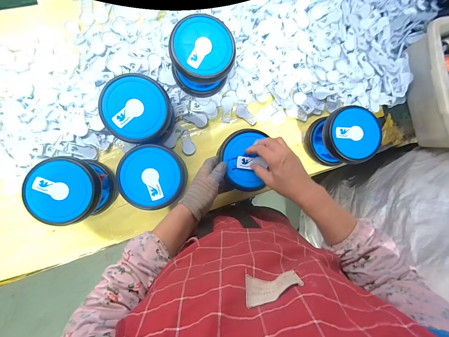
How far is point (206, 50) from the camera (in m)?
0.426
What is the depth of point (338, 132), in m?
0.483
